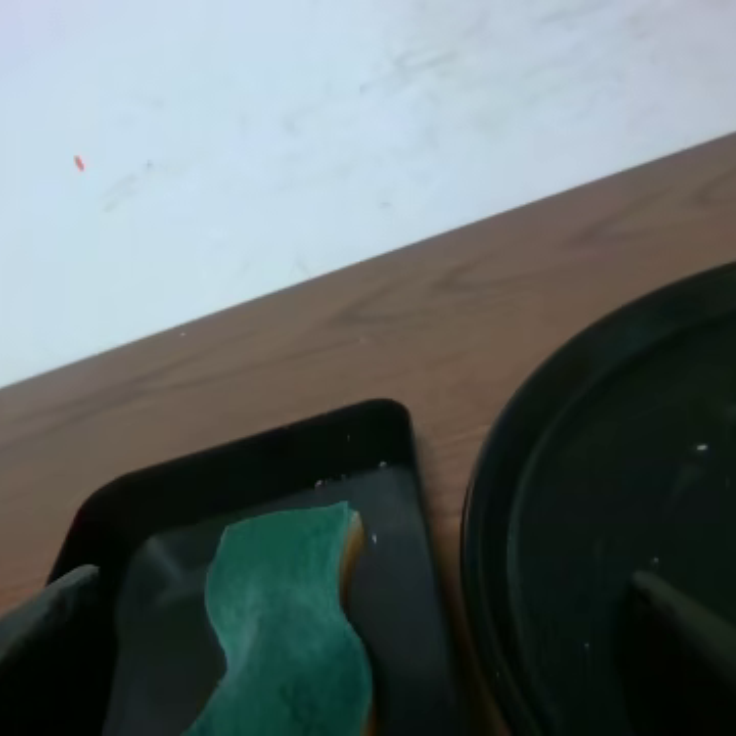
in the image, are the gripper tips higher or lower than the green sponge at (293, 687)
higher
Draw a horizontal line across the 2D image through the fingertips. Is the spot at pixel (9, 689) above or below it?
below
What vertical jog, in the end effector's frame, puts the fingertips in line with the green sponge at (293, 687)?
down: 13.7 centimetres
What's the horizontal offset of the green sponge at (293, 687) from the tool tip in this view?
left: 2.5 centimetres
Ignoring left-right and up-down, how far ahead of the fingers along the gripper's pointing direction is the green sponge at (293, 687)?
around 9.4 centimetres
